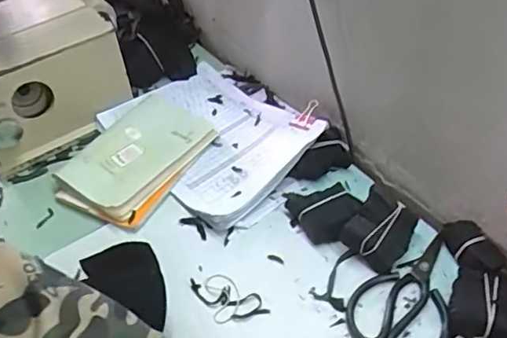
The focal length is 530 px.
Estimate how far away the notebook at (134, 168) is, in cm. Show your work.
Opposite edges: (176, 103), (83, 212)
True size ≈ 20.6 cm
Size in the image = √((176 - 83)² + (212 - 103)²) = 143 px
Distance from the camera = focal length · true size / size in the image = 530 · 20.6 / 143 = 76.3 cm
